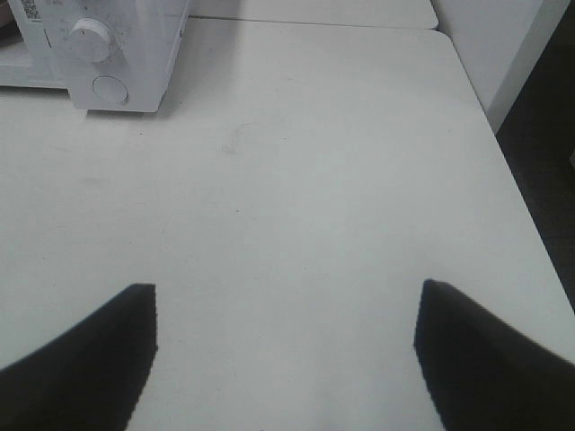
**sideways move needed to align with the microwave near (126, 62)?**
Maybe 15.6 cm to the left.

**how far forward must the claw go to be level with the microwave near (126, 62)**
Approximately 38.2 cm.

